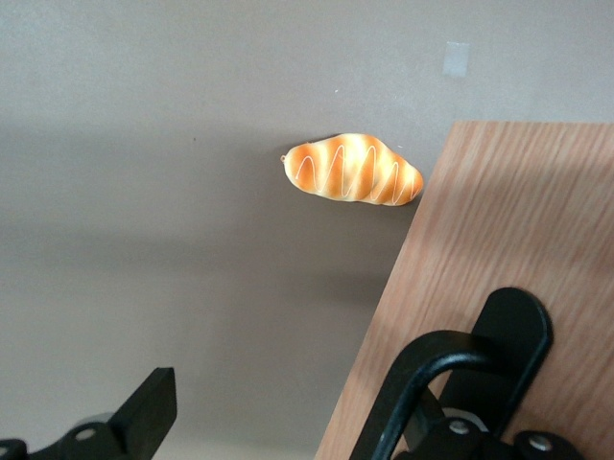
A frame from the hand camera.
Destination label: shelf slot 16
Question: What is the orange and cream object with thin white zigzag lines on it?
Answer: A toy bread roll

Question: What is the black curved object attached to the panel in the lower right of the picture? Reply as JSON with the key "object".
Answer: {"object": "handle"}

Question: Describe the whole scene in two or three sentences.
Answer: A toy bread roll lies on a plain grey surface near the middle of the view. To the right is a light wood-grain panel with a black handle on it. Black gripper parts show along the bottom edge.

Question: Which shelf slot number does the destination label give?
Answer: Slot 16

Question: Need the closer of the toy bread loaf at (353, 170) and the point at (513, 321) to the camera.
Answer: the point at (513, 321)

